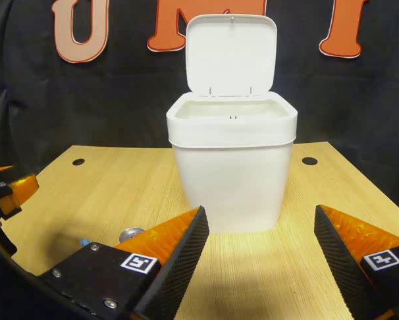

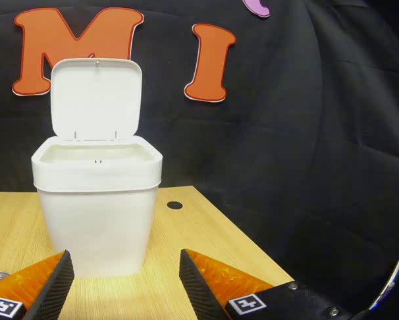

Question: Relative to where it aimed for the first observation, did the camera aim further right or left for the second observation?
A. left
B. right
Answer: B

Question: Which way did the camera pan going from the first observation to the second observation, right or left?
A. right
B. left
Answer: A

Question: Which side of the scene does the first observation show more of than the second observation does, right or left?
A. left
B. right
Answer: A

